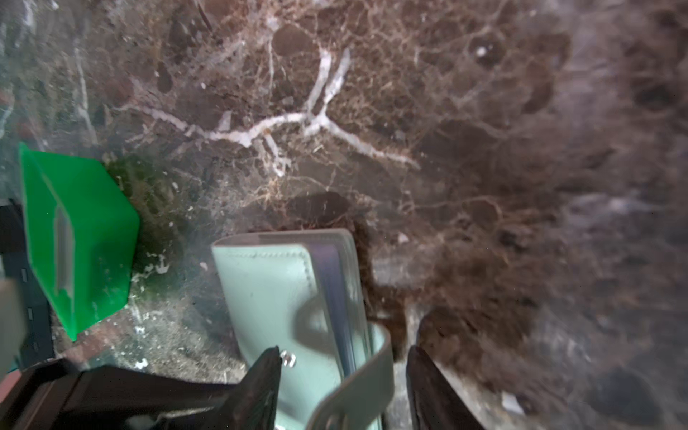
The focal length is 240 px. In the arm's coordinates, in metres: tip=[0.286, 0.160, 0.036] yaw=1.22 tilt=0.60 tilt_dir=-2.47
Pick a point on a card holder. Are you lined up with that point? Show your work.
Card holder: pixel (271, 294)
Going straight down, the gripper lands at: (344, 354)
Offset right in the image ≈ -0.032 m
Offset up in the image ≈ 0.020 m
Image right, in the arm's axes = (cos(yaw), sin(yaw)) = (cos(1.22), sin(1.22)) = (0.344, 0.939)
Image up, in the arm's axes = (-sin(yaw), cos(yaw)) = (-0.939, 0.344)
Move = offset right × image right + offset up × image up = -0.032 × (0.344, 0.939) + 0.020 × (-0.939, 0.344) = (-0.030, -0.023) m
Target = tip + move = (0.286, 0.160) + (-0.030, -0.023) = (0.256, 0.137) m
Length of the move = √((-0.030)² + (-0.023)²) = 0.038 m
Lined up (within 0.02 m)? 0.038 ≥ 0.02, so no
